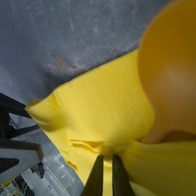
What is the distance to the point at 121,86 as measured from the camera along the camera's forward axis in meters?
0.063

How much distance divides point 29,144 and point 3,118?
63 mm

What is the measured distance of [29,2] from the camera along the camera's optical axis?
94 millimetres

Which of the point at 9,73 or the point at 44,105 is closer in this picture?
the point at 44,105

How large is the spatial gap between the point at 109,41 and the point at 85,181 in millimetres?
75

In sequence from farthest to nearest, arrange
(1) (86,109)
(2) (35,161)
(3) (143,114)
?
1. (2) (35,161)
2. (1) (86,109)
3. (3) (143,114)

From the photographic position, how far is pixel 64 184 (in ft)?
0.755

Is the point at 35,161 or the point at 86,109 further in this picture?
the point at 35,161

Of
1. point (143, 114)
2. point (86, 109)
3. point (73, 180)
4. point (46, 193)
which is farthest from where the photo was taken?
point (46, 193)

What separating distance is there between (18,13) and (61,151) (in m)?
0.134

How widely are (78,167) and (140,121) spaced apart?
0.097 m

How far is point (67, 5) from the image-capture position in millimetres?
72

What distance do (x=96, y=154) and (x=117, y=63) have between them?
7.3 cm

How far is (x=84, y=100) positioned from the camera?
86 mm

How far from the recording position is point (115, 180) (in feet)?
0.222

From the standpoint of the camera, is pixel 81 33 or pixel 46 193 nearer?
pixel 81 33

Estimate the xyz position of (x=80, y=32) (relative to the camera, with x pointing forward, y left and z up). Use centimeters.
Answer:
(7.3, 1.1, 3.8)

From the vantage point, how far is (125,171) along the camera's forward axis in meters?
0.075

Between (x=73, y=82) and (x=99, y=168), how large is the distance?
0.058 metres

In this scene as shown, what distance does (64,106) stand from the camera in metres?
0.101

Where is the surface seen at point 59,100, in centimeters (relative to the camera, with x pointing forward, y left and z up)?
(10.1, 3.2, -0.2)

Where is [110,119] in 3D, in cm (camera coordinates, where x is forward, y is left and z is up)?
(7.7, -0.9, -1.3)

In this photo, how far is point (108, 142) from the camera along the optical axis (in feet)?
0.284
